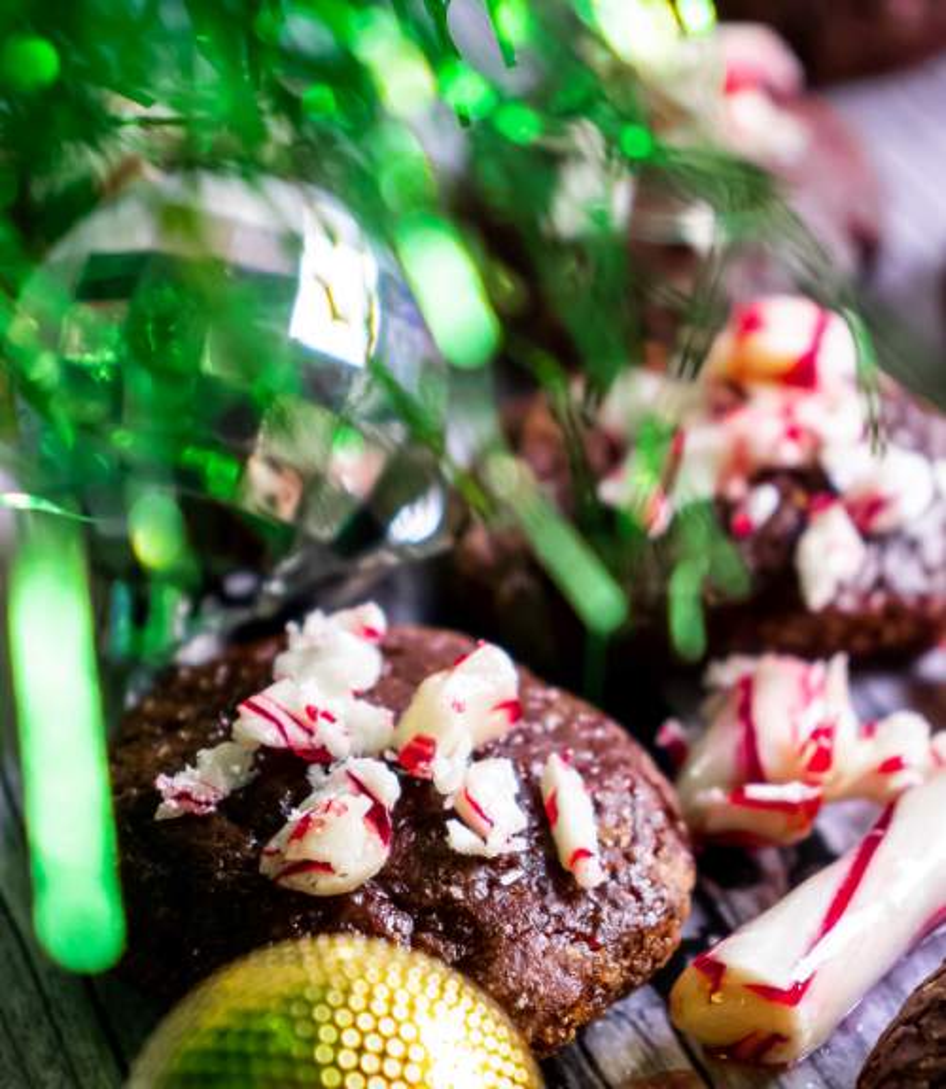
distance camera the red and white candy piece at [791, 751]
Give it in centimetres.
31.0 cm
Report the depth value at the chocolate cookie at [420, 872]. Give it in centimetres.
28.5 cm
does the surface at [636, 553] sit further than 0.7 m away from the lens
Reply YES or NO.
NO
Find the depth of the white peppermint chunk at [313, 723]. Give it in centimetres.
29.0 cm
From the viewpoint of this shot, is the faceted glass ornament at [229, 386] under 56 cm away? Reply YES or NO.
YES
